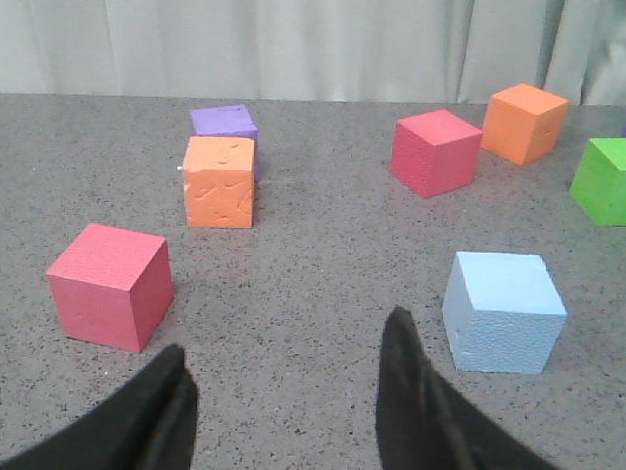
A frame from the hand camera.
If this image were shown on a transparent display and viewed from its back, is the blue block located at (504, 315) to the left or right of the green cube located at (623, 185)?
=> right
If the green cube located at (623, 185) is struck on the side facing toward the dull red cube located at (111, 286), which way does it get knocked from the camera's view, right or left?
=> right
Which is horizontally closer to the left edge of the image, the dull red cube located at (111, 286) or the blue block located at (504, 315)?
=> the dull red cube
